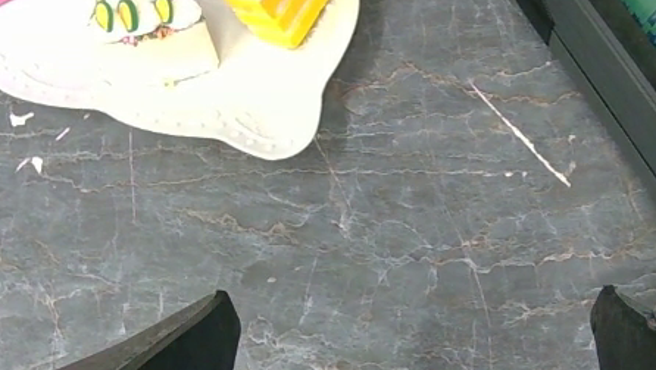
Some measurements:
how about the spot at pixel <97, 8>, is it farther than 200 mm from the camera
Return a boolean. True
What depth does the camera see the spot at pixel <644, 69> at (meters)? Around 0.233 m.
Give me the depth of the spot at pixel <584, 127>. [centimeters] The depth is 28.3 cm.
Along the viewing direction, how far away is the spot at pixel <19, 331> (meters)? 0.286 m.
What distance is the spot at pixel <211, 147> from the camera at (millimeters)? Somewhere near 303 mm.
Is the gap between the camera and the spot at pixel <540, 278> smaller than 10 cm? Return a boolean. False
